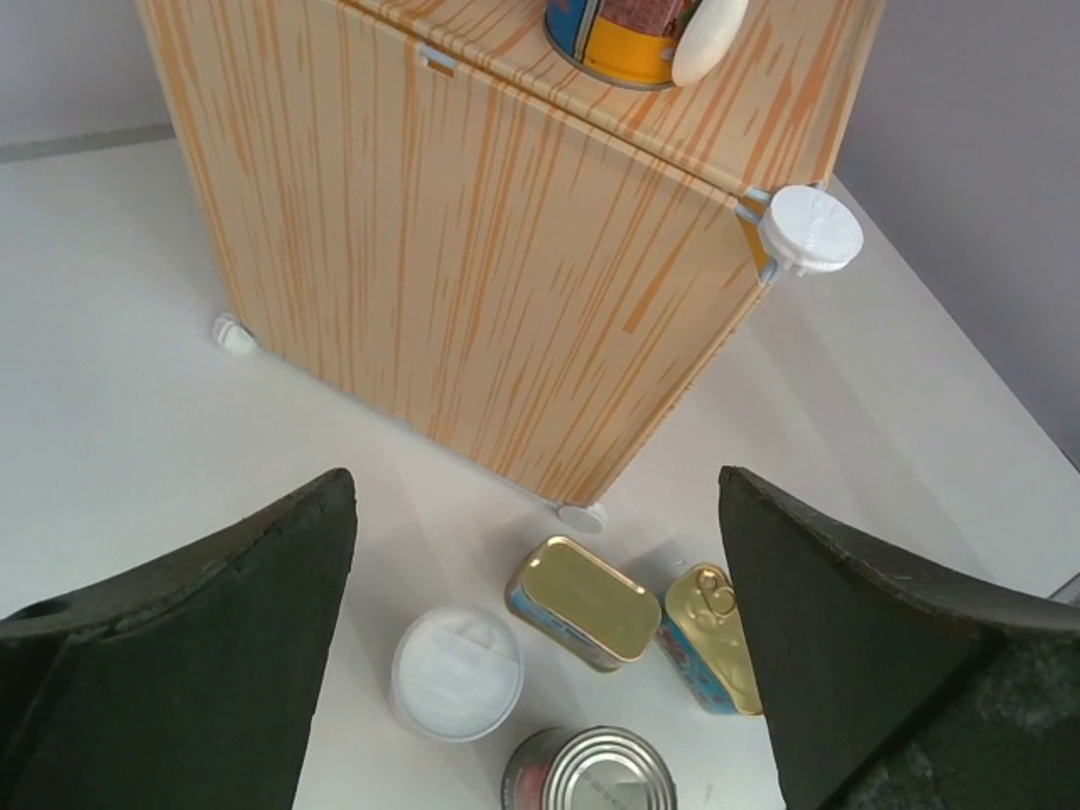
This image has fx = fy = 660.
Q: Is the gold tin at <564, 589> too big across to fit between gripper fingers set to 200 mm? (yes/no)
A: No
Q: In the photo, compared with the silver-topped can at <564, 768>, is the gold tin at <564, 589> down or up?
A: Up
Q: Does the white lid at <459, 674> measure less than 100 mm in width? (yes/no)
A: Yes
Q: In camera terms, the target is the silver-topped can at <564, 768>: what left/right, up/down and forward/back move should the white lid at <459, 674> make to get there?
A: 52 mm right, then 50 mm down, then 4 mm forward
